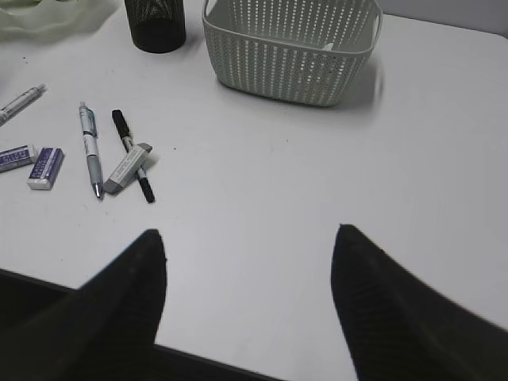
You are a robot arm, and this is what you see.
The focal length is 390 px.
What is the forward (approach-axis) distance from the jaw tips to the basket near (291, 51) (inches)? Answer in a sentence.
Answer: Depth-wise, along the approach, the basket near (291, 51) lies in front of the fingers by 13.3 inches.
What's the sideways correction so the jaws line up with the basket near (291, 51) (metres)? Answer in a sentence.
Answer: Centering the tool tip on the basket near (291, 51) calls for a sideways translation of 0.049 metres to the right.
